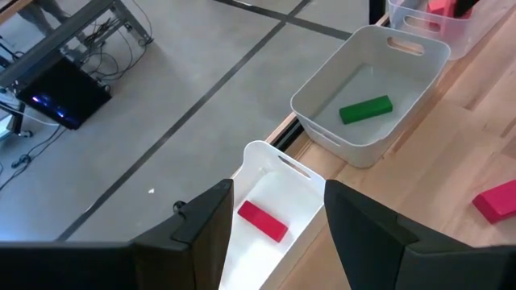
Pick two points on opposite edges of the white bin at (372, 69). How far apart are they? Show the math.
Physical size ≈ 20.6 cm
Edge pixels: (321, 145), (412, 34)
Apparent size = √((412 - 321)² + (145 - 34)²) = 144 px
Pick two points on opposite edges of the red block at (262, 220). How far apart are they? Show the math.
Physical size ≈ 7.6 cm
Edge pixels: (242, 206), (283, 235)
Apparent size = √((283 - 242)² + (235 - 206)²) = 50 px
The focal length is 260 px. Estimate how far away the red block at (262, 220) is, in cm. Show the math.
Distance from the camera = focal length · physical size / apparent size = 260 · 7.6 / 50 = 39.5 cm
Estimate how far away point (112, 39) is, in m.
2.85
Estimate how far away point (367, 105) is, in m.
0.41
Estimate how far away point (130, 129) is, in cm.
210.3
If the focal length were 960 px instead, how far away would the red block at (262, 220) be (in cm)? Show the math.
Distance from the camera = focal length · physical size / apparent size = 960 · 7.6 / 50 = 145.9 cm
